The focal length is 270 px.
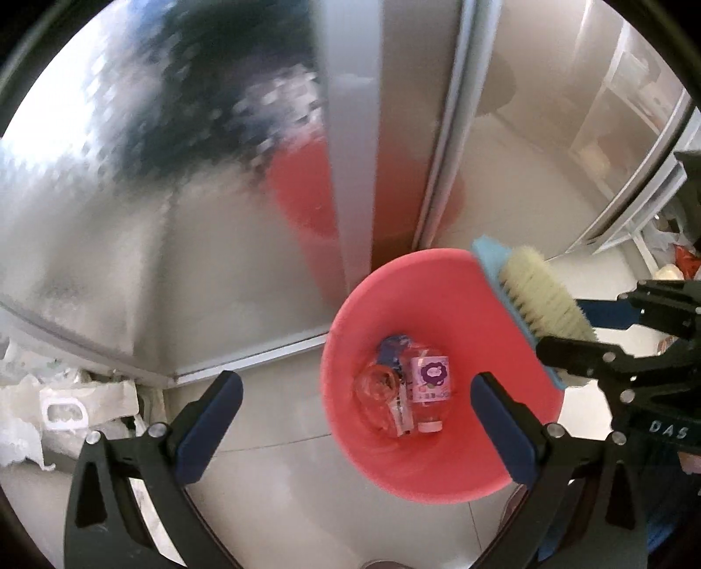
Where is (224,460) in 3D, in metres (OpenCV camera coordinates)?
(-0.181, 0.235, 0.290)

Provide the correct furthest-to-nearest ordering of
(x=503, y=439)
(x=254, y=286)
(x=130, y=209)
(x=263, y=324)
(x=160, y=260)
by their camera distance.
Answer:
(x=263, y=324), (x=254, y=286), (x=160, y=260), (x=130, y=209), (x=503, y=439)

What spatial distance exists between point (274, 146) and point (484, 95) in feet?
0.346

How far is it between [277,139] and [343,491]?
36.9 cm

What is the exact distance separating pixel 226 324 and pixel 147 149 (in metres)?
0.188

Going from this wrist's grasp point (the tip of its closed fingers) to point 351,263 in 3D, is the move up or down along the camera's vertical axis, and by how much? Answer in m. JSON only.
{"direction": "up", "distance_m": 0.056}

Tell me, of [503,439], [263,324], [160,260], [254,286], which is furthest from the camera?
[263,324]

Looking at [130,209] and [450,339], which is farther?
[450,339]

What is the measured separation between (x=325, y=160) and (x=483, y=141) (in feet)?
0.310

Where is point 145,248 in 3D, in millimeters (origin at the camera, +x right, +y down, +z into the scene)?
(-120, -25, 119)

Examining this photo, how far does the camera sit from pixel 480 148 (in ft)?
0.427

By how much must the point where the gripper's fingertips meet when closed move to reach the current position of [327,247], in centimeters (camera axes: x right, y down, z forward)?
(-1.7, -6.5, 4.4)

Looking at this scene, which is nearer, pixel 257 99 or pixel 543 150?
pixel 257 99

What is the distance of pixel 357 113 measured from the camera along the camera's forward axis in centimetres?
8.6

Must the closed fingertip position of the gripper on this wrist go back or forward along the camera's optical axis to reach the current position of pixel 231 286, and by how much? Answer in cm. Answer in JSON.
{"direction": "forward", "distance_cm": 5.3}

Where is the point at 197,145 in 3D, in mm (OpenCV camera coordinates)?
(-64, -60, 83)

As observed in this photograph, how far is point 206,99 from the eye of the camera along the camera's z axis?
6.7 centimetres

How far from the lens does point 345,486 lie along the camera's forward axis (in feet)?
0.918

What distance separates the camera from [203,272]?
6.24 inches

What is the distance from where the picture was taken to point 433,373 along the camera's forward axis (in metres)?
0.283

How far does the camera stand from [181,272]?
14.9 cm

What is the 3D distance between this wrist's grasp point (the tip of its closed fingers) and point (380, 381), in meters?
0.165

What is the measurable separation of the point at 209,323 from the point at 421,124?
0.756 ft

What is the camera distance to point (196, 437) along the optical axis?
2.44 inches

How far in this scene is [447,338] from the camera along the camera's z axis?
28.2cm

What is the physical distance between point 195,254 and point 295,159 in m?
0.086
